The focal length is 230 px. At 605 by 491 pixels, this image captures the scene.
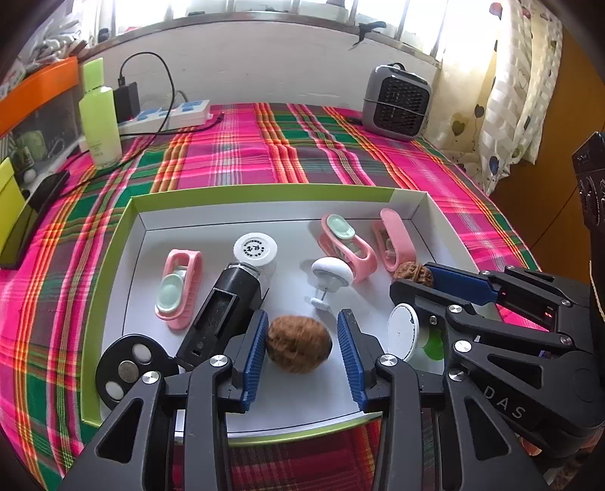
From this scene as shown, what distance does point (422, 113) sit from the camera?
314mm

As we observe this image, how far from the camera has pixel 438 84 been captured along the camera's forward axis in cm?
45.6

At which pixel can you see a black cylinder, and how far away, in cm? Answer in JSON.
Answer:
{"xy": [223, 310], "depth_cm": 10.6}

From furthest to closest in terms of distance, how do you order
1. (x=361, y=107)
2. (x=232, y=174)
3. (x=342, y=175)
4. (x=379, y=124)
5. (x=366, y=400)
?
(x=361, y=107)
(x=379, y=124)
(x=342, y=175)
(x=232, y=174)
(x=366, y=400)

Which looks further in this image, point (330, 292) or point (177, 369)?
point (330, 292)

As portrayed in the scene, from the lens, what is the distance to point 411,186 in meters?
0.25

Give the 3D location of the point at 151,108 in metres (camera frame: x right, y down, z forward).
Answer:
(-0.345, -0.340, 0.368)

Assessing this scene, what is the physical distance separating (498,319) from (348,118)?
42.0cm

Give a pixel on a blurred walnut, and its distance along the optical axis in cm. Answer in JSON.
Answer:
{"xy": [299, 344], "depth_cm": 9.9}

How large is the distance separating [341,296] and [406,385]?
0.286ft

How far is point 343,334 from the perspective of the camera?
0.10m

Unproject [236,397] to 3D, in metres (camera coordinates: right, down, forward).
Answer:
(-0.022, 0.046, 0.064)

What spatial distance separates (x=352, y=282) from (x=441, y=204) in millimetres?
186

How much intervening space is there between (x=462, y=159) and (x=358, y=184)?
1.890 ft

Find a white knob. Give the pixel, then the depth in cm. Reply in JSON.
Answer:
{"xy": [331, 270], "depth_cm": 13.3}

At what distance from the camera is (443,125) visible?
507 mm

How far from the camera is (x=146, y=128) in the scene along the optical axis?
26.2cm

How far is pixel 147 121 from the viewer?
0.26 m

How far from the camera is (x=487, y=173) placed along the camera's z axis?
41.7 centimetres

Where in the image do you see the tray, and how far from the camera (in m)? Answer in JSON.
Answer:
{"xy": [114, 264], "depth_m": 0.106}

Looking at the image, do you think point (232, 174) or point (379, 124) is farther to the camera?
point (379, 124)
